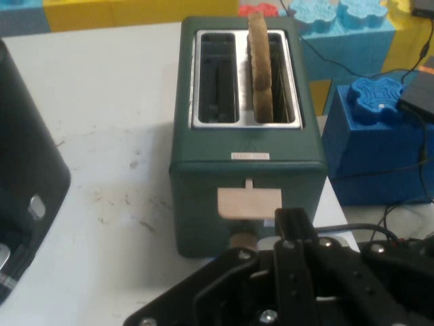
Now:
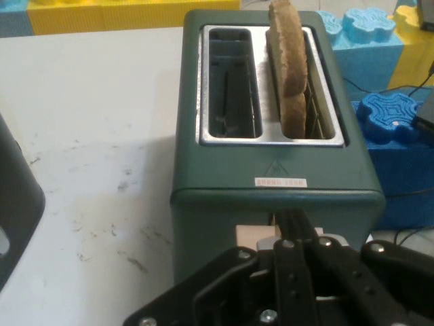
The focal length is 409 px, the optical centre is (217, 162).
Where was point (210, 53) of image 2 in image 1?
[202, 54]
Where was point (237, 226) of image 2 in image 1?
[218, 188]
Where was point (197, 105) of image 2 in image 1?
[190, 97]
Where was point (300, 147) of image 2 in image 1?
[267, 129]
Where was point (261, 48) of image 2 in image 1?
[243, 49]
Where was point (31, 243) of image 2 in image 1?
[61, 210]
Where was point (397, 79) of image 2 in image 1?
[390, 63]
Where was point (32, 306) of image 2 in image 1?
[64, 258]
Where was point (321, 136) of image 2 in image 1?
[287, 120]
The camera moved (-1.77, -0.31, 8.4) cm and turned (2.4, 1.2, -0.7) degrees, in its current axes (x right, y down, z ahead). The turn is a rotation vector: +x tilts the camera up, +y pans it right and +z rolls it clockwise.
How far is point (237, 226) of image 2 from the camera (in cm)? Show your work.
Same point in image 1: (218, 188)
Lens distortion: small
With the camera's turn undone = (218, 188) rotated by (-2.4, -1.2, 0.7) degrees = (209, 205)
Parallax in x = 209 - 237 = -28 px
Pixels from centre = 209 - 217 = -8 px
Depth = (focal length * move right - pixels from centre * move ahead) / parallax = (409 * (-1.77) - (-8) * 8.4) / (-28) = (-723.93 - (-67.2)) / (-28) = -656.73 / (-28) = 23.5 cm
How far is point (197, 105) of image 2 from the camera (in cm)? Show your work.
Same point in image 1: (190, 97)
Lens distortion: small
With the camera's turn undone = (190, 97) rotated by (-2.4, -1.2, 0.7) degrees = (182, 114)
Parallax in x = 182 - 197 = -15 px
Pixels from centre = 182 - 217 = -35 px
Depth = (focal length * move right - pixels from centre * move ahead) / parallax = (409 * (-1.77) - (-35) * 8.4) / (-15) = (-723.93 - (-294)) / (-15) = -429.93 / (-15) = 28.7 cm
